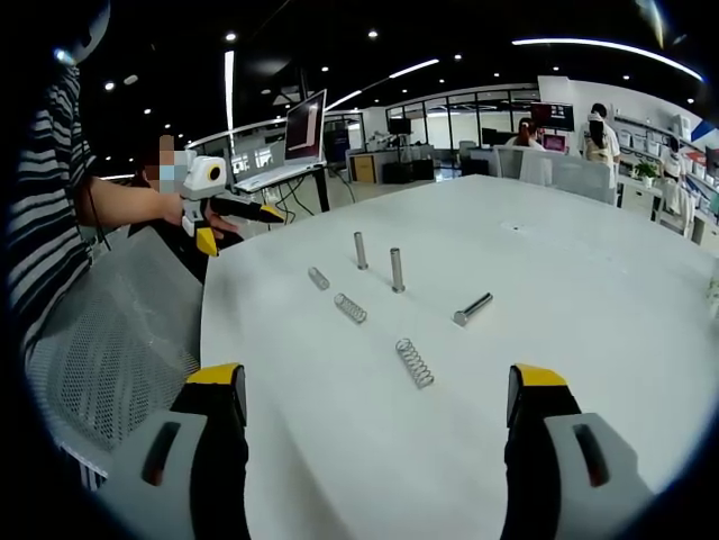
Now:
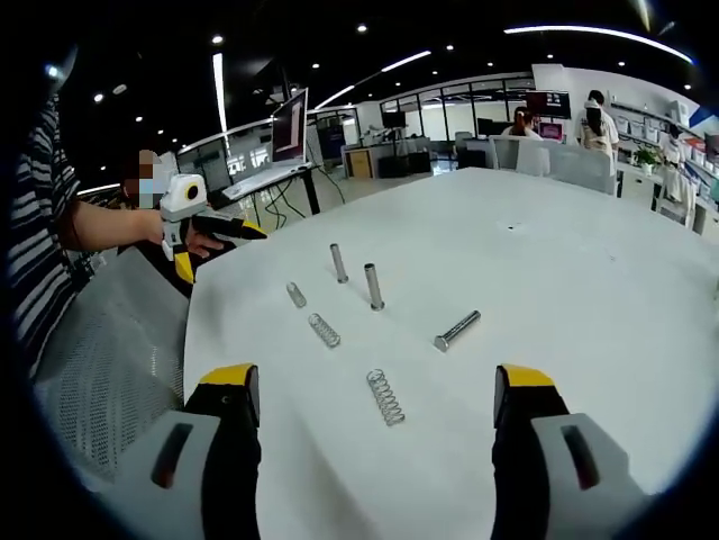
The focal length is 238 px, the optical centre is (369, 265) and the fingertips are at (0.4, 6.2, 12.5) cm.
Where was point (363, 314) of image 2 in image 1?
[385, 295]
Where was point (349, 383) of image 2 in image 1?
[377, 354]
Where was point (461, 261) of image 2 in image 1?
[471, 254]
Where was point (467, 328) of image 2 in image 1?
[482, 308]
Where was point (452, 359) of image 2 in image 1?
[470, 334]
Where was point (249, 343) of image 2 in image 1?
[270, 324]
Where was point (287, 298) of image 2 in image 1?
[308, 281]
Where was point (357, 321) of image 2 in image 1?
[381, 301]
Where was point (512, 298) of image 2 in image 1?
[519, 286]
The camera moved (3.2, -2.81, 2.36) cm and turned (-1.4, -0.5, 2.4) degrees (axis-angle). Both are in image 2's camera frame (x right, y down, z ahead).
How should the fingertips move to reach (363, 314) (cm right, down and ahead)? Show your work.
Match in image 1: (385, 295)
Lens distortion: small
Without the rotation = (385, 295) rotated by (1.4, 0.5, -2.4) degrees = (388, 288)
Parallax in y = 288 − 314 = -26 px
Pixels from centre = 288 − 265 = 23 px
Depth = (focal length × move down − pixels from centre × move ahead) / parallax = (238 × (-2.81) − 23 × 2.36) / (-26) = (-668.78 − 54.28) / (-26) = -723.06 / (-26) = 27.8 cm
Right of the camera = (x − centre x) × depth / focal length = (363 − 369) × 27.8 / 238 = -0.7 cm
Down from the camera = (y − centre y) × depth / focal length = (314 − 265) × 27.8 / 238 = 5.7 cm
Offset = (right, down, depth) − fingertips = (-0.7, 5.7, 27.8) − (0.4, 6.2, 12.5) = (-1.1, -0.5, 15.3) cm
Between the fingers? no
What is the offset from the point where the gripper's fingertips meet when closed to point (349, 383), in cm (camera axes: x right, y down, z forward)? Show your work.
Match in image 1: (377, 354)
Lens distortion: too large to triangulate
Estimated depth ≈ 19.8 cm
Right of the camera ≈ -1.8 cm
Down from the camera ≈ 10.7 cm
Offset = (right, down, depth) − fingertips = (-1.8, 10.7, 19.8) − (0.4, 6.2, 12.5) = (-2.2, 4.5, 7.3) cm
Between the fingers? no
